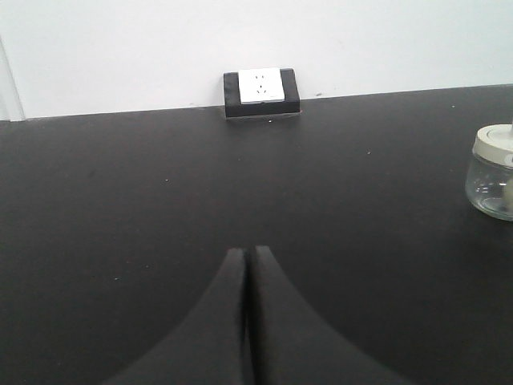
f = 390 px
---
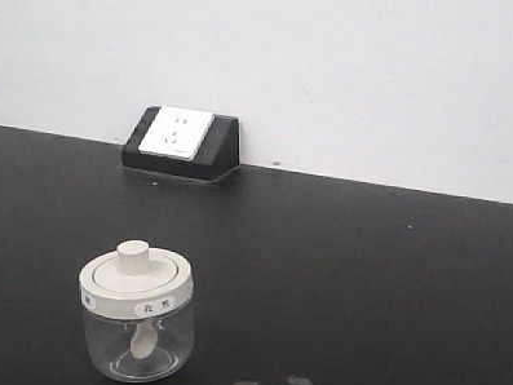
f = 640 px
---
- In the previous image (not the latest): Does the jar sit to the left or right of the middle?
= right
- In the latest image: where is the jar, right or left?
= left
